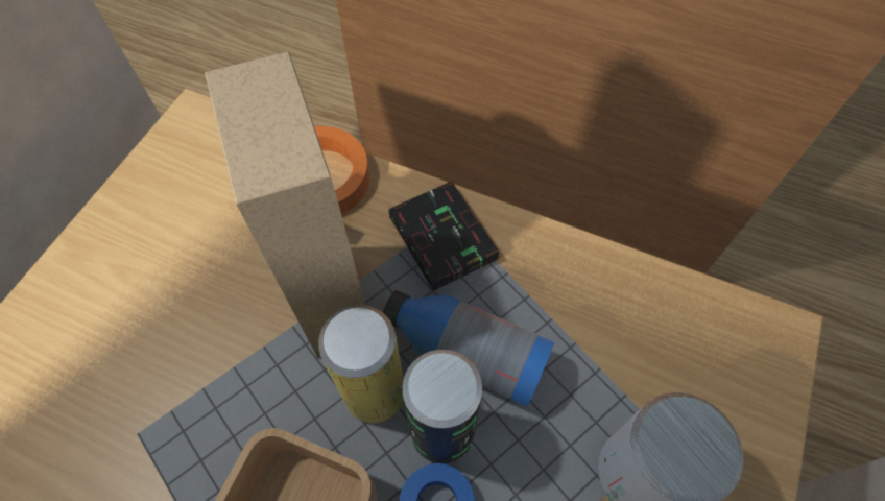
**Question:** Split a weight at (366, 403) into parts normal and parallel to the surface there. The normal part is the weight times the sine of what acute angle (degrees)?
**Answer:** 0°

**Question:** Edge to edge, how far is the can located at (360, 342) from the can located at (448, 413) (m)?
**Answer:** 0.014 m

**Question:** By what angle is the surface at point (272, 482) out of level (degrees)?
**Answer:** 0°

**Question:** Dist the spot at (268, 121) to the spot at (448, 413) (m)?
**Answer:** 0.212 m

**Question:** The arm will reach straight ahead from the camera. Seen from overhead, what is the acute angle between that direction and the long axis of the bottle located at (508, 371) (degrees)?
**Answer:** 64°

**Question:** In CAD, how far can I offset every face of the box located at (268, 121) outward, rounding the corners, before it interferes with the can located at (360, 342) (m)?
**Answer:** 0.022 m

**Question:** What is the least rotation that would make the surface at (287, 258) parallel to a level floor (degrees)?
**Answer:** 90°

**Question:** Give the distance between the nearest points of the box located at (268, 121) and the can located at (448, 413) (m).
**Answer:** 0.077 m

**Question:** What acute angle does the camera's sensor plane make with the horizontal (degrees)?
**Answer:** 29°

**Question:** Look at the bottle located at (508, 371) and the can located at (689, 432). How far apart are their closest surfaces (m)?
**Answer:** 0.069 m

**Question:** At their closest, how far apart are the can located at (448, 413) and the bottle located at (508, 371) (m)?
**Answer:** 0.017 m

